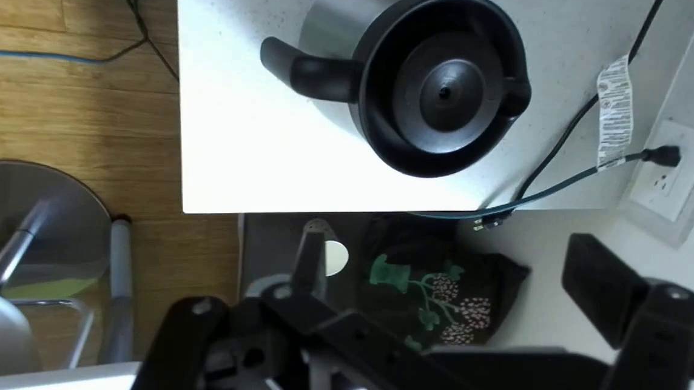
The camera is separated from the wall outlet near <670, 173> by 58 cm.
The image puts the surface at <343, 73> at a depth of 30 cm.
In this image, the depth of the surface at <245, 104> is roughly 45 cm.
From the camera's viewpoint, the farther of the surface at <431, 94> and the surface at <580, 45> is the surface at <580, 45>.
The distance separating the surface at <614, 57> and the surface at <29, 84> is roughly 134 cm.
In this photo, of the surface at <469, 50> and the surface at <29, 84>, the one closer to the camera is the surface at <469, 50>.
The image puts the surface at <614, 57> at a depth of 55 cm.
